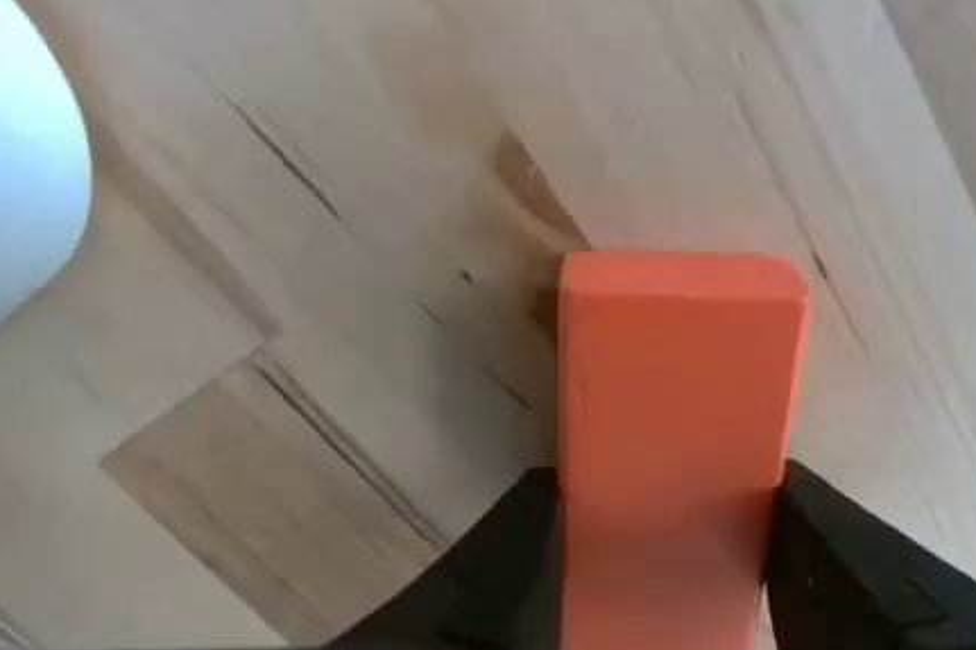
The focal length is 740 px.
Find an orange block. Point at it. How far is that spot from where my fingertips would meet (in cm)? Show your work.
Where the fingertips would meet: at (657, 497), depth ≈ 10.9 cm
Orange block: at (680, 322), depth ≈ 8.6 cm
Forward = object depth - fingertip depth = 8.6 - 10.9 = -2.3 cm
Right of the fingertips ≈ 0.1 cm
Down from the fingertips ≈ -2.4 cm
Total distance = sqrt(forward^2 + right^2 + down^2) = sqrt((-2.3)^2 + 0.1^2 + (-2.4)^2) = 3.3 cm
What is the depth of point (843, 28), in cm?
8.4
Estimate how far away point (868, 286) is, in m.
0.10
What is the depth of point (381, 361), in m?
0.10
